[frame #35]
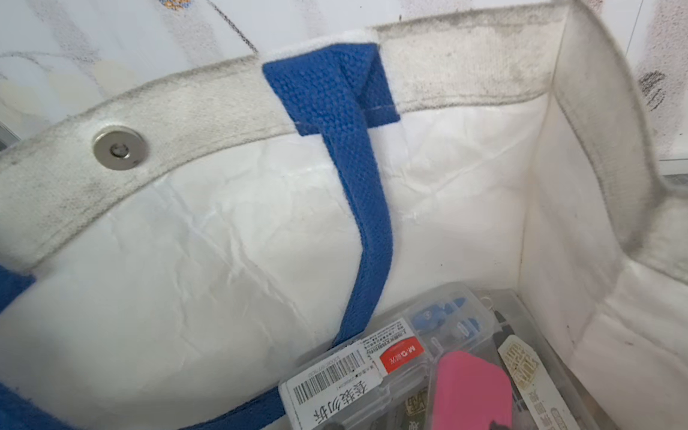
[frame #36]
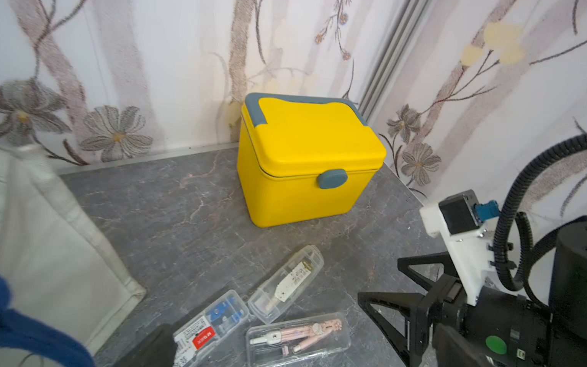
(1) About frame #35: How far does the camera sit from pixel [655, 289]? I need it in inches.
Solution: 3.8in, roughly.
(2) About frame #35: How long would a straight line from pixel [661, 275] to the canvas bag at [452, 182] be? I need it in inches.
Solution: It's about 3.4in.
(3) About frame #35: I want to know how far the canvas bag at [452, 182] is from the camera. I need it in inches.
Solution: 6.4in, roughly.
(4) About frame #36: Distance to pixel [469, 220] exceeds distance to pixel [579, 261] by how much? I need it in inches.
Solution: Roughly 2.3in.
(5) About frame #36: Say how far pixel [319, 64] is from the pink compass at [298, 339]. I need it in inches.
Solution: My estimate is 19.7in.
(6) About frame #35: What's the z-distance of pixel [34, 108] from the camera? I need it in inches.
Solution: 17.2in, roughly.
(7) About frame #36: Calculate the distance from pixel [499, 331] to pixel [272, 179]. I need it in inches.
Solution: They're about 10.6in apart.
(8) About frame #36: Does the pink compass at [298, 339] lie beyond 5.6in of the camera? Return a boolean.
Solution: true
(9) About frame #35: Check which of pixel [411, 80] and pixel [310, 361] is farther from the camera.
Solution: Pixel [310, 361] is farther.
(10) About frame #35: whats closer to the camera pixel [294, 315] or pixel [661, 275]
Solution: Pixel [661, 275] is closer.
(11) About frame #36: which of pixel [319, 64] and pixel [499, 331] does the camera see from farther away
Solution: Pixel [319, 64], by depth.
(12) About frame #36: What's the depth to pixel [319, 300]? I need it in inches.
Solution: About 14.8in.
